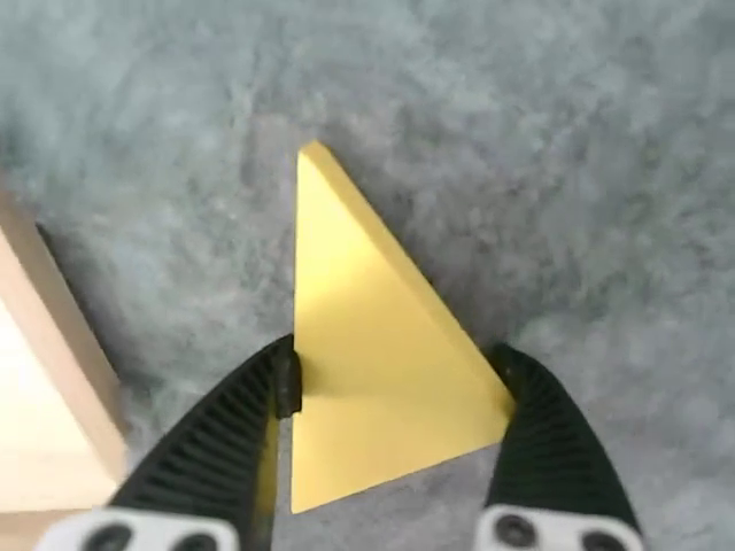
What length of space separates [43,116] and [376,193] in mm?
67

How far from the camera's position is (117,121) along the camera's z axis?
10.1cm

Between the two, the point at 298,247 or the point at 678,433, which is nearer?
the point at 298,247

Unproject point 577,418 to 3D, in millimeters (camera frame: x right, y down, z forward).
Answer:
(37, 27, 98)

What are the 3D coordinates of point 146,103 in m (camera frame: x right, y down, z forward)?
(-0.044, -0.033, 0.099)

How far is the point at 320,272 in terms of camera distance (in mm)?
104

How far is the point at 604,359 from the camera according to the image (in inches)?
4.68

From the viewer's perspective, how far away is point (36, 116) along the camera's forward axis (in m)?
0.102

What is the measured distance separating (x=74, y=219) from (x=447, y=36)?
0.284 feet

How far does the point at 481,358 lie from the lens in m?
0.108

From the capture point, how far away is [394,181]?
102mm

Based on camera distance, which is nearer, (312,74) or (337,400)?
(312,74)

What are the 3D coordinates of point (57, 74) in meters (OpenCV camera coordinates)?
(-0.060, -0.038, 0.097)

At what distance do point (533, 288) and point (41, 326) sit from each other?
0.110 m

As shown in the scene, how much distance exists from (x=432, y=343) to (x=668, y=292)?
0.168ft

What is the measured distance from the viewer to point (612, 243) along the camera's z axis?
105 mm

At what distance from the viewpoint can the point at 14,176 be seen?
109mm

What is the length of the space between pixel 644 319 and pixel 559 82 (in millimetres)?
55

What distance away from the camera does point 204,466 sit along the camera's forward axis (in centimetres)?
8.5

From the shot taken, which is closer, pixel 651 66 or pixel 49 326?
pixel 651 66
